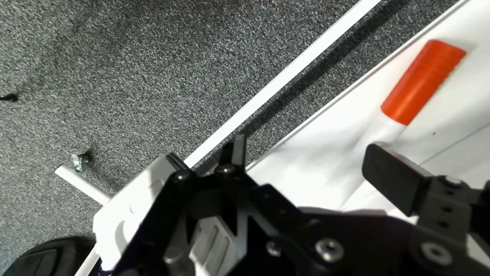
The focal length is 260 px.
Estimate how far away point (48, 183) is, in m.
1.095
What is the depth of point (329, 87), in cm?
82.6
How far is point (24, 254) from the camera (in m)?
1.204
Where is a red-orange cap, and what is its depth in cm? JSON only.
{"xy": [439, 56], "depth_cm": 13.7}
